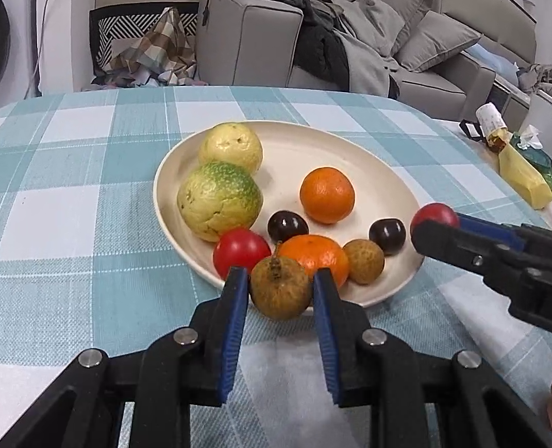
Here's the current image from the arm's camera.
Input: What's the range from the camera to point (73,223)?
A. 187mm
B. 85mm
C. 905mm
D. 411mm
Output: A.
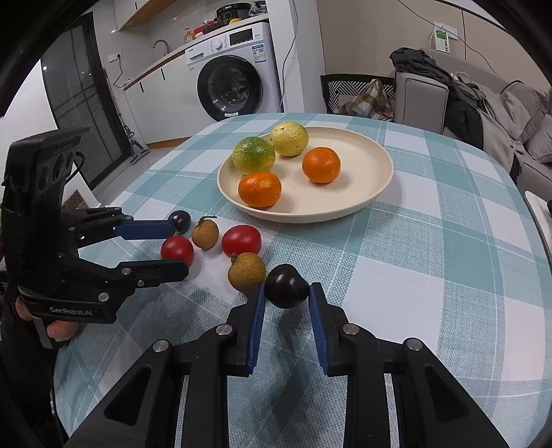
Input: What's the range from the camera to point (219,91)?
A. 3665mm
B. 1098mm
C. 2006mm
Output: B.
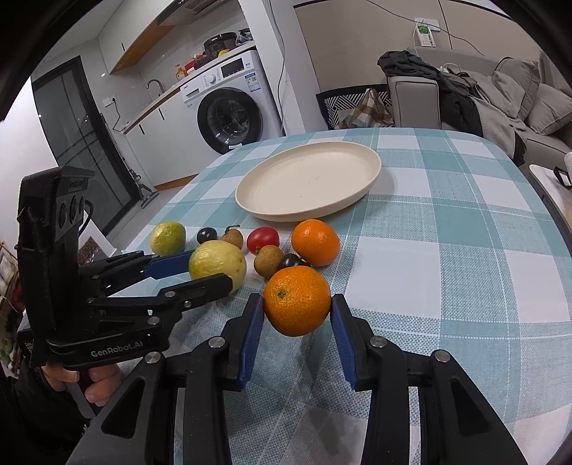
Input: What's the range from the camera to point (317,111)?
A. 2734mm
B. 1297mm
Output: B.
